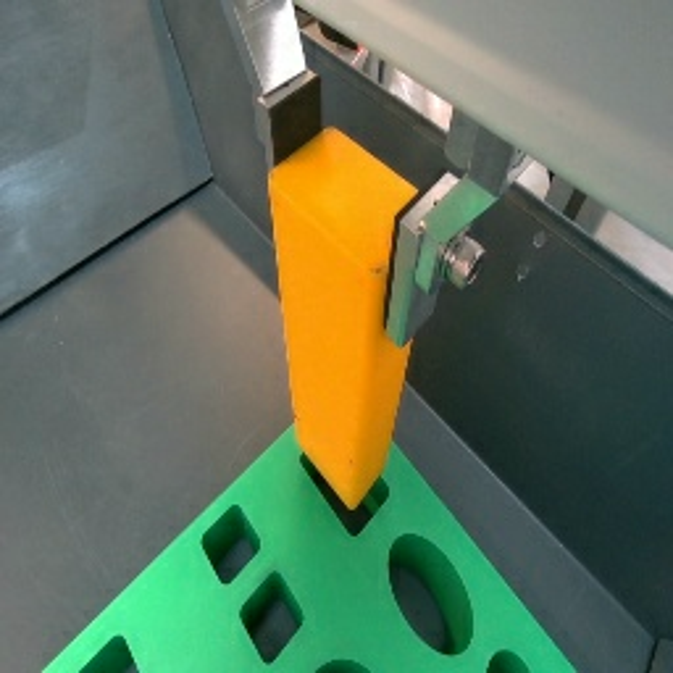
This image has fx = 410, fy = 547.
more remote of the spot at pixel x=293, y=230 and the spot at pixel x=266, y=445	the spot at pixel x=266, y=445
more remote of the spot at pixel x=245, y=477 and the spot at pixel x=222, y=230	the spot at pixel x=222, y=230
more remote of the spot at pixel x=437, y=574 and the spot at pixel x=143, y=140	the spot at pixel x=143, y=140
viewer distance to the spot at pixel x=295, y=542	0.243 meters
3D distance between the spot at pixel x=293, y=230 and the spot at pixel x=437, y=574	0.203 meters
